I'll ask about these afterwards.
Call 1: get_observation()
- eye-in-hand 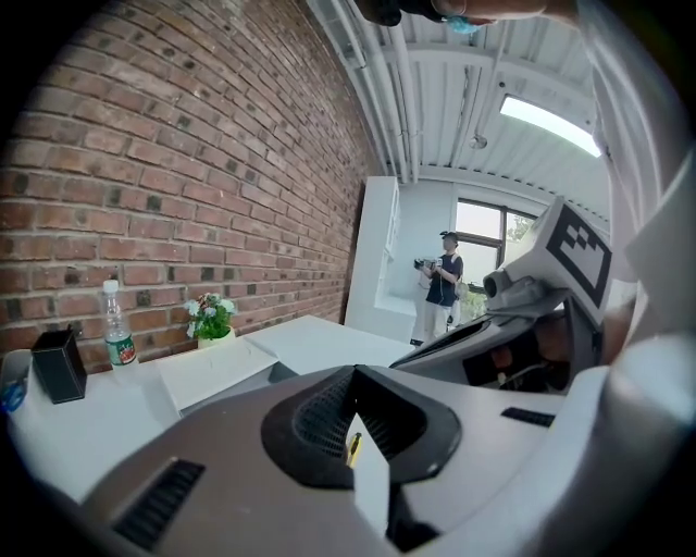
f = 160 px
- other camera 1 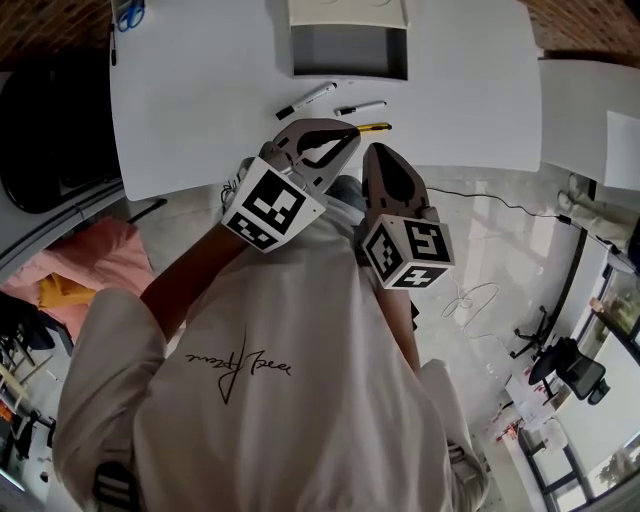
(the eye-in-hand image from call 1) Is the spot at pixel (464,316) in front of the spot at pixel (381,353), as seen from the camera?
No.
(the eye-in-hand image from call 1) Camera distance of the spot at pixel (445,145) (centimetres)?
152.1 cm.
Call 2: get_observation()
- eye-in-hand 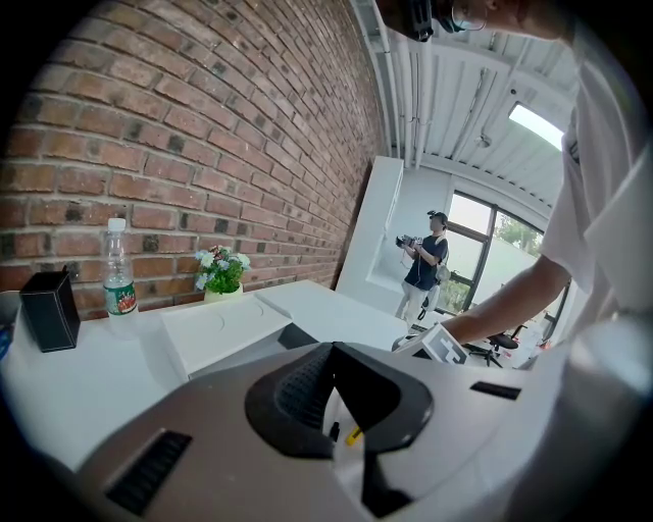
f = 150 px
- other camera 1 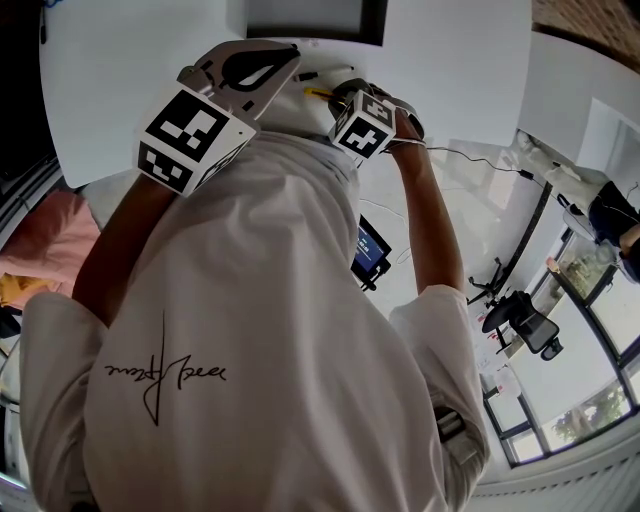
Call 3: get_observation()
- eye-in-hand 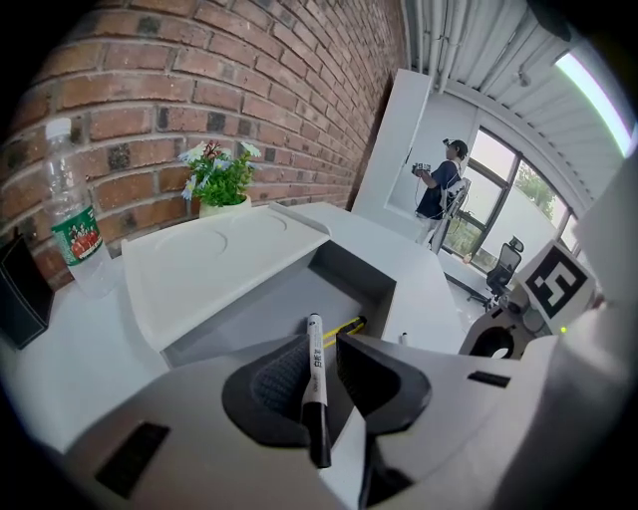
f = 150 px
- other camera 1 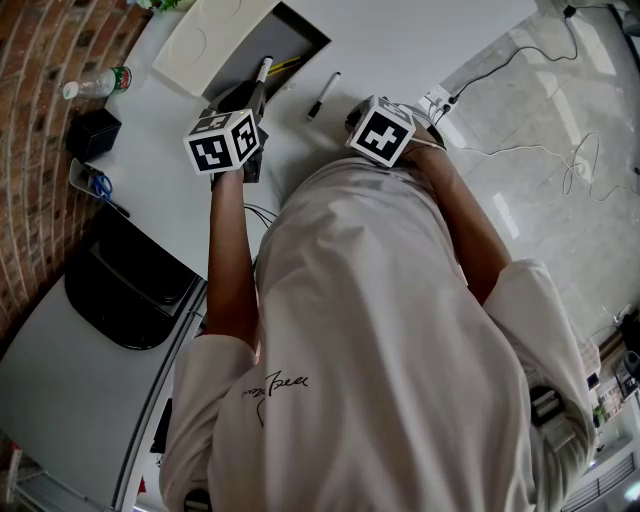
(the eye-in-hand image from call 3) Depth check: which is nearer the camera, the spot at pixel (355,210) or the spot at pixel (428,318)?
The spot at pixel (428,318).
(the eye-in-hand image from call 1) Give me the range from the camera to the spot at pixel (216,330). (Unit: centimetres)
34.5 cm.
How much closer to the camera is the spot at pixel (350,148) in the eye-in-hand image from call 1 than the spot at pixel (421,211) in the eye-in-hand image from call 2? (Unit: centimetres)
104.0 cm.
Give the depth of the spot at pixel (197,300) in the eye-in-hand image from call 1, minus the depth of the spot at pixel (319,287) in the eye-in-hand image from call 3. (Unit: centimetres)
14.8 cm.
